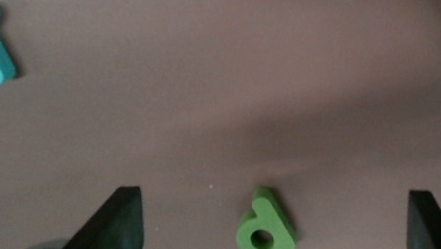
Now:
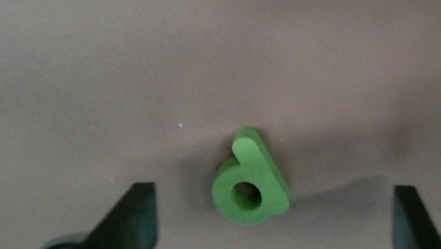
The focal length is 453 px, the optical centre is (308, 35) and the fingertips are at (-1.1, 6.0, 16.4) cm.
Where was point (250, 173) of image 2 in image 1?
[265, 223]
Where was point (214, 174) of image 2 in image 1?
[237, 224]
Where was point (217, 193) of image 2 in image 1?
[240, 238]
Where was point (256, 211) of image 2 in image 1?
out of view
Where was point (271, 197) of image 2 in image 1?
[281, 240]
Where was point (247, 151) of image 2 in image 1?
[263, 206]
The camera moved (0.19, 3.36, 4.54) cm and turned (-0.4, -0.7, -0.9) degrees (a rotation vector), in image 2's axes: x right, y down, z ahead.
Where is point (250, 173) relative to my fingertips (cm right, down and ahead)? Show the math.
In image 1: (265, 223)
Lens distortion: small
Without the rotation = (265, 223) rotated by (0.4, 0.7, 0.9) degrees = (268, 218)
Shift in y = 218 - 173 = 45 px
Pixels from centre = 218 - 35 = 183 px
Depth = (focal length * move down - pixels from centre * move ahead) / shift = (453 * 3.36 - 183 * 4.54) / 45 = (1522.08 - 830.82) / 45 = 691.26 / 45 = 15.4 cm
Right of the camera = (x - centre x) * depth / focal length = (250 - 308) * 15.4 / 453 = -2.0 cm
Down from the camera = (y - centre y) * depth / focal length = (173 - 35) * 15.4 / 453 = 4.7 cm
Offset = (right, down, depth) - fingertips = (-2.0, 4.7, 15.4) - (-1.1, 6.0, 16.4) = (-0.9, -1.3, -1.0) cm
Between the fingers? maybe
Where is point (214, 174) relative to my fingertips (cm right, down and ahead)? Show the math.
In image 1: (237, 224)
Lens distortion: small
Without the rotation = (237, 224) rotated by (0.4, 0.7, 0.9) degrees = (240, 219)
Shift in y = 219 - 174 = 45 px
Pixels from centre = 219 - 35 = 184 px
Depth = (focal length * move down - pixels from centre * move ahead) / shift = (453 * 3.36 - 184 * 4.54) / 45 = (1522.08 - 835.36) / 45 = 686.72 / 45 = 15.3 cm
Right of the camera = (x - centre x) * depth / focal length = (214 - 308) * 15.3 / 453 = -3.2 cm
Down from the camera = (y - centre y) * depth / focal length = (174 - 35) * 15.3 / 453 = 4.7 cm
Offset = (right, down, depth) - fingertips = (-3.2, 4.7, 15.3) - (-1.1, 6.0, 16.4) = (-2.1, -1.3, -1.1) cm
Between the fingers? maybe
